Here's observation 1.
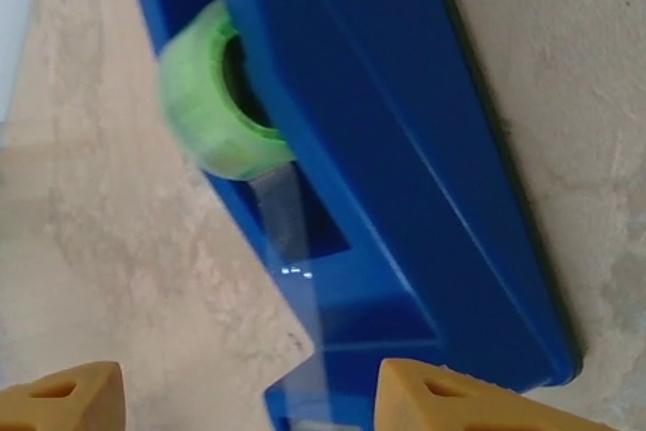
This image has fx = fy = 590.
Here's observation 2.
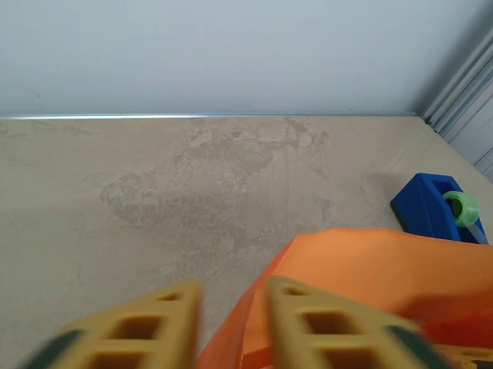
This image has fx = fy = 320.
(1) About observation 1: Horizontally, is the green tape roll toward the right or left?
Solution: left
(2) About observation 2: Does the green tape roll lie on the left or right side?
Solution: right
